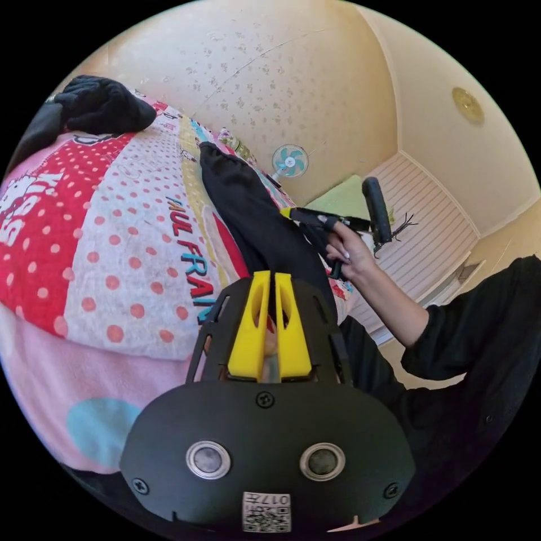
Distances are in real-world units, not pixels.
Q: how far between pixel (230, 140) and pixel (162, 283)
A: About 165.1 cm.
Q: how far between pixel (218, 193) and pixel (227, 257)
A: About 16.9 cm.
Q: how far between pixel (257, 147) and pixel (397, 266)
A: About 284.3 cm.
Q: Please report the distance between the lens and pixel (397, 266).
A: About 232.9 cm.
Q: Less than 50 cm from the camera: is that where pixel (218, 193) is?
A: Yes.
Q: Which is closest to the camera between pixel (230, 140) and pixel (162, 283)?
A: Pixel (162, 283).
